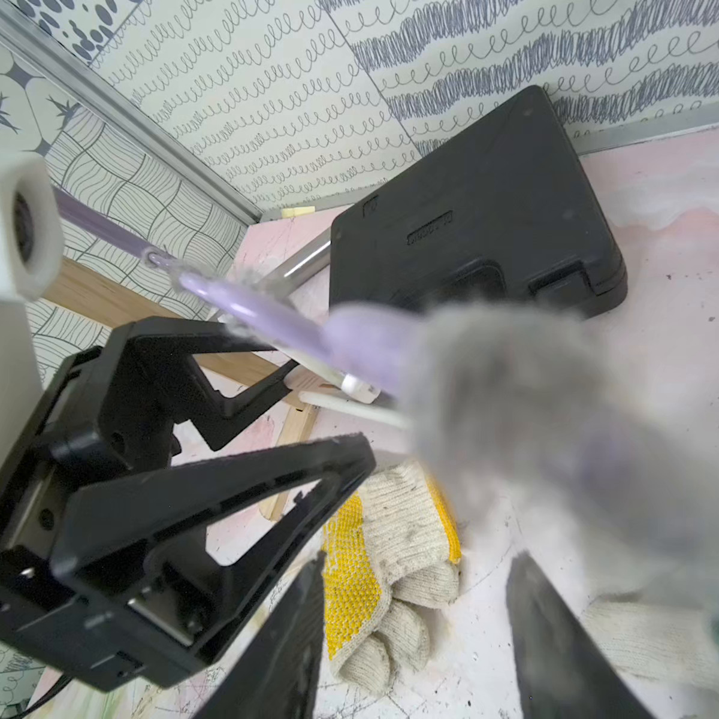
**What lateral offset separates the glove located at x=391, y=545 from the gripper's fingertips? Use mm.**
16 millimeters to the left

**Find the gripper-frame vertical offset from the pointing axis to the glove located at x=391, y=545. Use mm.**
158 millimeters down

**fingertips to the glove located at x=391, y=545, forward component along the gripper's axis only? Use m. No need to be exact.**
0.14 meters

